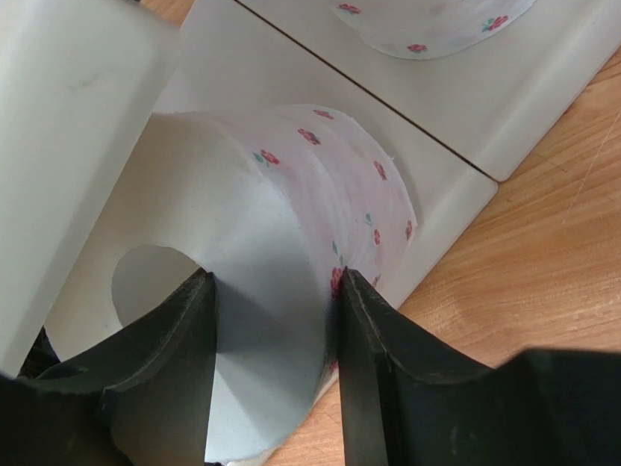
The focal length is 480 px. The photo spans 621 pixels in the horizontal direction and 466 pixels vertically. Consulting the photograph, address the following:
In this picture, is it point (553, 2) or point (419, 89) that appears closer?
point (553, 2)

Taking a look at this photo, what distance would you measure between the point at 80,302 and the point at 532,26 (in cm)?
22.2

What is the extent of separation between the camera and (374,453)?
0.071 m

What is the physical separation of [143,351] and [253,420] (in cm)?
6.5

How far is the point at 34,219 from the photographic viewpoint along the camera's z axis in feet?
0.301

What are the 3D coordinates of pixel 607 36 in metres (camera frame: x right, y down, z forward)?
(0.126, -0.084, 0.212)

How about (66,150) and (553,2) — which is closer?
(66,150)

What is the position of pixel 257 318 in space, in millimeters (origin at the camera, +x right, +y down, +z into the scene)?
(-15, 23, 130)

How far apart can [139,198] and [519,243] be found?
0.186m

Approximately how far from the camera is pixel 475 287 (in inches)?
9.93

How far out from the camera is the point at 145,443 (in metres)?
0.068

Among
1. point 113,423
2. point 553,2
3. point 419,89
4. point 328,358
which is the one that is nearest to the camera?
point 113,423

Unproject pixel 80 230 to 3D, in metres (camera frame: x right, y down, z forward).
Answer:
(-0.050, -0.001, 0.101)

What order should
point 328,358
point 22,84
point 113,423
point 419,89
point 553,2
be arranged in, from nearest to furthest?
point 113,423, point 22,84, point 328,358, point 553,2, point 419,89

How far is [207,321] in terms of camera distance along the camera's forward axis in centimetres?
12.0

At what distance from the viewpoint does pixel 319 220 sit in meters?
0.131

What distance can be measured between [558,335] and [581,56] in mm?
125

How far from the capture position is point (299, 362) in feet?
0.425

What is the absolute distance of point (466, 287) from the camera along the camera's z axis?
254 millimetres

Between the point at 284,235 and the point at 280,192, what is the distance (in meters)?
0.011

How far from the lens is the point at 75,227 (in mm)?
99

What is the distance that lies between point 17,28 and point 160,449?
0.236 ft

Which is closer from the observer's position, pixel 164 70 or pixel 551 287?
pixel 164 70
